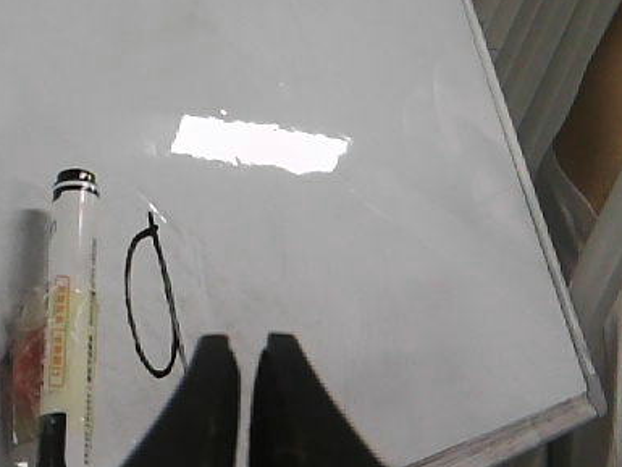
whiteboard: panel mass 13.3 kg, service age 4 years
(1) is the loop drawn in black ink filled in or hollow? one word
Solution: Hollow
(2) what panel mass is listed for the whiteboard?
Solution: The whiteboard's panel mass is listed as 13.3 kg.
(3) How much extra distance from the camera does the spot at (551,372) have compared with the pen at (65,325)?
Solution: About 0.382 metres.
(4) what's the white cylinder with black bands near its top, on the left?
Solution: a marker pen
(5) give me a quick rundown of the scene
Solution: A whiteboard with a metal edge fills most of the view, with a marker on the left and a hand-drawn black loop beside it. Dark gripper fingers come in from the bottom, and a bright light reflection shows on the surface. Pale folded fabric hangs beyond the right edge.
